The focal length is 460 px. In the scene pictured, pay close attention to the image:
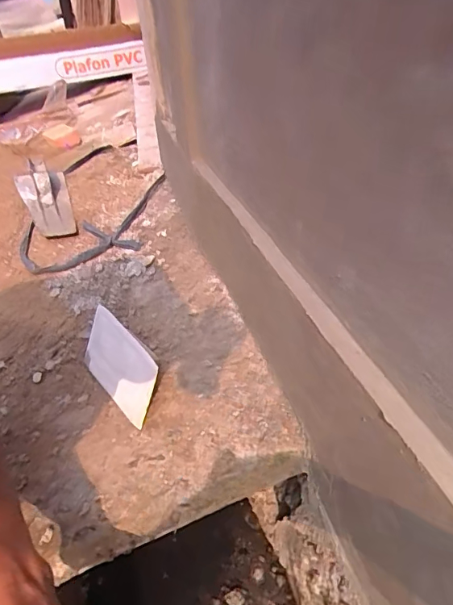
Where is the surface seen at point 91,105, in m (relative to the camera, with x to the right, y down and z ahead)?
(-0.487, -0.711, 1.672)

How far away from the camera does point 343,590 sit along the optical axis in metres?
0.412

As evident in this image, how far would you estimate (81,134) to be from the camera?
54.94 inches

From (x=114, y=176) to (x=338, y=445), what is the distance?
820 mm

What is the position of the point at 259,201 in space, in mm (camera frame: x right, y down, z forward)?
(35, -108, 493)

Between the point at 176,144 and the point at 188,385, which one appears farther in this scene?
the point at 176,144

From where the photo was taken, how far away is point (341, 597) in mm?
416

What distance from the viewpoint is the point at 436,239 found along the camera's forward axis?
0.785 feet

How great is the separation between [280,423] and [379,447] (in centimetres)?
15.9

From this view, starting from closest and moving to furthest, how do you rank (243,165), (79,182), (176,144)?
1. (243,165)
2. (176,144)
3. (79,182)

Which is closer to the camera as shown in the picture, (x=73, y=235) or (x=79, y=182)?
(x=73, y=235)

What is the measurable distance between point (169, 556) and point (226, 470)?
51.8cm

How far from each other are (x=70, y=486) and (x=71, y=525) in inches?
1.62

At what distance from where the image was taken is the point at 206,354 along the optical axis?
572 millimetres

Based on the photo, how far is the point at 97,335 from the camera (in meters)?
0.589

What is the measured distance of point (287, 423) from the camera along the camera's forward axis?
1.490 feet

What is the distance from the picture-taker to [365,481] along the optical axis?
0.337 m

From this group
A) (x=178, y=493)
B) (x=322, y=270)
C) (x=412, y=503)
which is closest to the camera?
(x=412, y=503)

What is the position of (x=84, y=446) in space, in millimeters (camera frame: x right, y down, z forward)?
(-156, 158, 509)

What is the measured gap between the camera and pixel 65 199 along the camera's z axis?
91.8cm

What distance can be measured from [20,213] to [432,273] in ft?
2.652

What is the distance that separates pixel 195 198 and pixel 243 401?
14.02 inches
